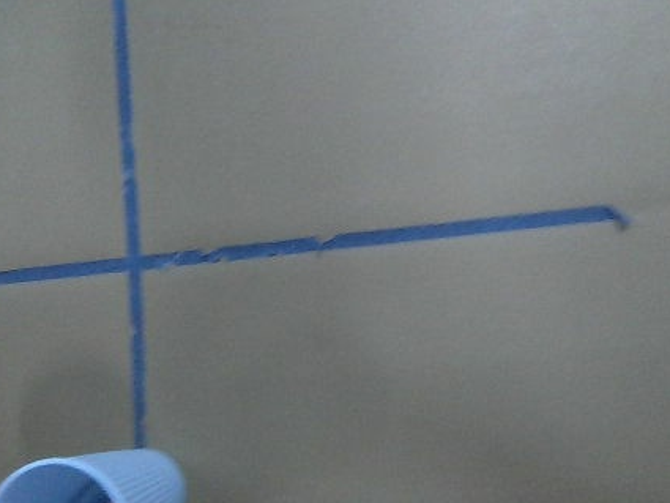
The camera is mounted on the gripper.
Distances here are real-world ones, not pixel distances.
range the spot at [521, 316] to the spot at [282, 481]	18.1 centimetres
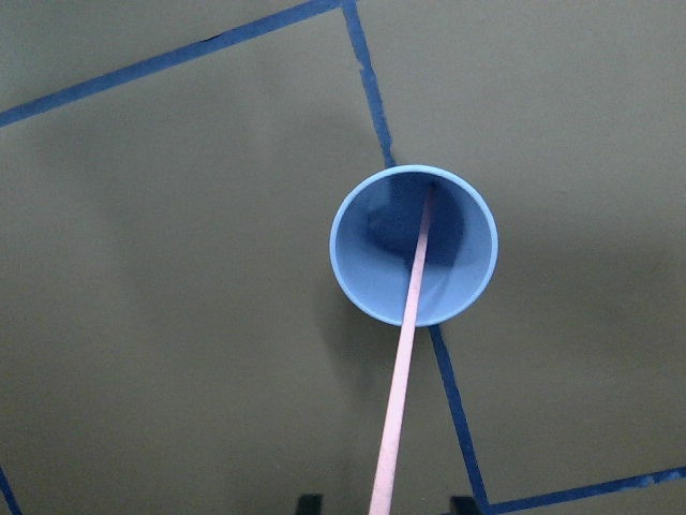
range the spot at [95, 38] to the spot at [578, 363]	41.4 centimetres
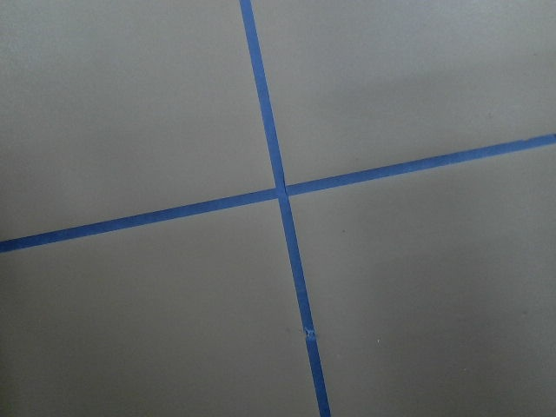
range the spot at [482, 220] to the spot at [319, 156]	16.5 centimetres
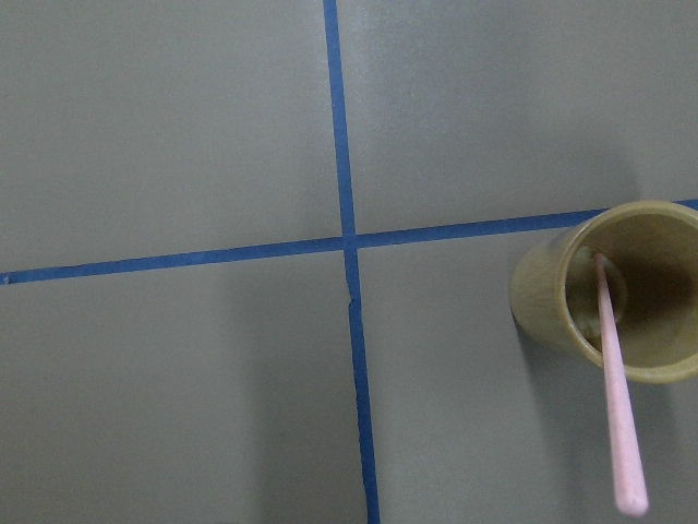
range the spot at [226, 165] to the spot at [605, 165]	28.0 centimetres
